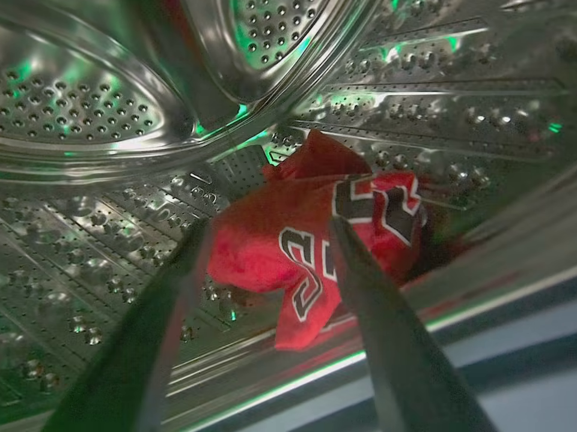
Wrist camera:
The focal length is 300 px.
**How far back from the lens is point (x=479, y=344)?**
about 149 millimetres

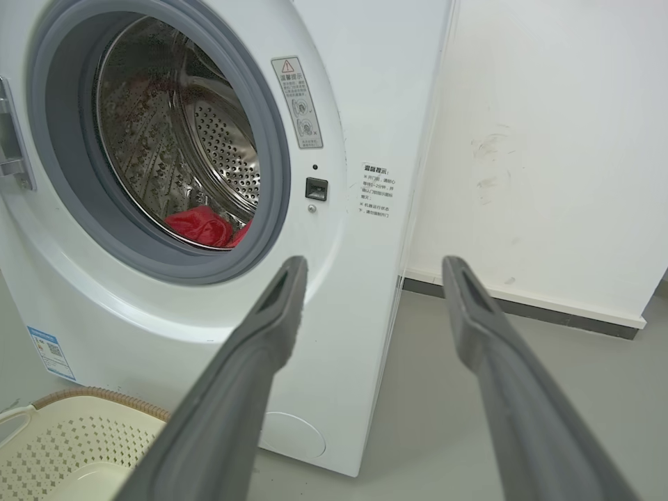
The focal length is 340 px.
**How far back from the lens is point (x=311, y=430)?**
about 517 millimetres

